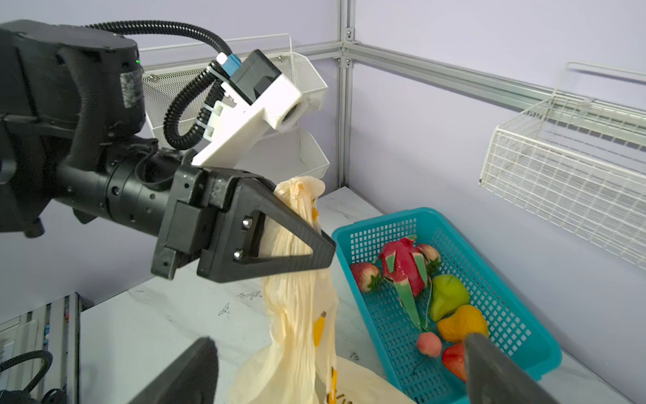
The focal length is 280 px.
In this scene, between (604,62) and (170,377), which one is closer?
(170,377)

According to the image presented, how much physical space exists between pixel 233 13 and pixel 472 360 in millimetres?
643

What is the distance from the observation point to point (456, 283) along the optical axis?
530 mm

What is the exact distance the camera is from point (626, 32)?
0.309m

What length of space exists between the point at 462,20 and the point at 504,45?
86 millimetres

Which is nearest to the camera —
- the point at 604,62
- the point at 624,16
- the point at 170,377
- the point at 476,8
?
the point at 170,377

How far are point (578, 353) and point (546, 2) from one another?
55.7 centimetres

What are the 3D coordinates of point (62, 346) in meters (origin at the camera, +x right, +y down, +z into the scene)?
(-0.485, 0.252, 0.555)

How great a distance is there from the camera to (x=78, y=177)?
0.196m

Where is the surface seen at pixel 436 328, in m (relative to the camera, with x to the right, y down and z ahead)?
(0.220, 0.226, 0.533)

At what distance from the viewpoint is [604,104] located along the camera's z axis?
336mm

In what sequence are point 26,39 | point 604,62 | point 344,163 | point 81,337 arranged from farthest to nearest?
point 344,163 > point 81,337 > point 604,62 > point 26,39

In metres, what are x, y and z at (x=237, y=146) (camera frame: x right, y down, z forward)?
(-0.059, -0.037, 0.197)

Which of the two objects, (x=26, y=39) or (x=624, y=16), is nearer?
(x=26, y=39)

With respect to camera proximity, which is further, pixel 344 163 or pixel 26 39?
pixel 344 163

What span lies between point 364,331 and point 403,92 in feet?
1.604

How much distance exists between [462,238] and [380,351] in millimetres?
292

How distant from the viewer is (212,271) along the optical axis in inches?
7.31

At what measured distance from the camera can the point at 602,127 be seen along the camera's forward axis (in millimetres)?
339

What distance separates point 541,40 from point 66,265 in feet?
3.108

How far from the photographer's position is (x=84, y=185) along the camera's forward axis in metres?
0.196

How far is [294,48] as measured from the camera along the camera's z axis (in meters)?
0.638

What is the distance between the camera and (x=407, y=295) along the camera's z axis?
1.746 feet
